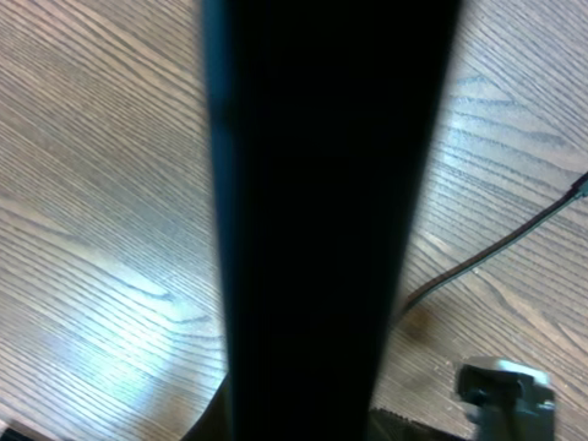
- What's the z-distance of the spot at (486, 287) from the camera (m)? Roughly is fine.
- 0.35 m
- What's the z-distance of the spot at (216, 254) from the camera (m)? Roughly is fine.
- 0.33 m
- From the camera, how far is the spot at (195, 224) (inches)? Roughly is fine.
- 13 in
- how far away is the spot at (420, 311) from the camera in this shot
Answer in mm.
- 352 mm
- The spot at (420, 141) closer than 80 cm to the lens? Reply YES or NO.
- YES
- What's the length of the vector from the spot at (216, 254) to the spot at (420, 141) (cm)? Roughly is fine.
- 19 cm
